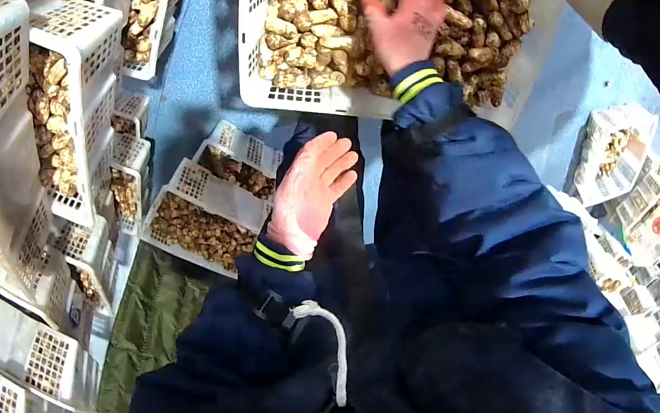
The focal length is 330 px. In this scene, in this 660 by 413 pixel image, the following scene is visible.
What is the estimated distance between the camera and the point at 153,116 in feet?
3.381

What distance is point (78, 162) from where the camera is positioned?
354 mm

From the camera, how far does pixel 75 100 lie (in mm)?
282

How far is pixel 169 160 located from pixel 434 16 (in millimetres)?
1089

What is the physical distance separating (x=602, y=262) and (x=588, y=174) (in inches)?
17.48

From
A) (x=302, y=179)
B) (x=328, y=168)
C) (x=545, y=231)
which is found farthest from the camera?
(x=328, y=168)

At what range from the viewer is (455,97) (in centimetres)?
32.8

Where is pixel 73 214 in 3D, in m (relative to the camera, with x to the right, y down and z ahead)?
(-0.443, 0.032, 0.450)

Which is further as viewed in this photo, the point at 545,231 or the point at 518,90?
the point at 518,90

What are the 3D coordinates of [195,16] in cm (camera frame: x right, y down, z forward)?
(-39.8, -53.0, 78.3)

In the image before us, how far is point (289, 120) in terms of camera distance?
1132mm

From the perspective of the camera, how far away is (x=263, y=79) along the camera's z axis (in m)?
0.502

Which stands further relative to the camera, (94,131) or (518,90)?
(518,90)

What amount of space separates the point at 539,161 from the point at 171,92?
148.5cm

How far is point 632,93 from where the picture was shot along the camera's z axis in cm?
90.9

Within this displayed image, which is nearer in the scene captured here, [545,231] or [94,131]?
[545,231]

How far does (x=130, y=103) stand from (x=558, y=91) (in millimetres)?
1501

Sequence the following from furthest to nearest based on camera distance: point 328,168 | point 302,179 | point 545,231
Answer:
point 328,168 > point 302,179 > point 545,231

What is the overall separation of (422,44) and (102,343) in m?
1.414

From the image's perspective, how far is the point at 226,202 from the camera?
97.4cm

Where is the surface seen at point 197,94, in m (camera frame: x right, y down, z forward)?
(-0.440, -0.354, 0.986)

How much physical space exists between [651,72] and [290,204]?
0.746 m

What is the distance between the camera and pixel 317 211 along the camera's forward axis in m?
0.413
